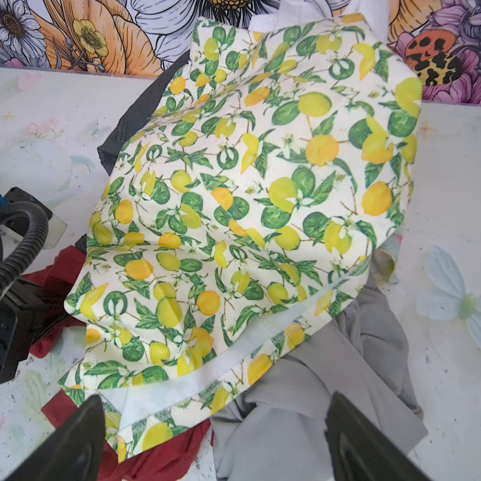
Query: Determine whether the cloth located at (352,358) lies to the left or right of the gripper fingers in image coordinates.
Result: right
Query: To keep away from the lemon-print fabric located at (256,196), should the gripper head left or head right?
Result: left
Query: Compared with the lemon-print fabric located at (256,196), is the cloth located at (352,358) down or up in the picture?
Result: down
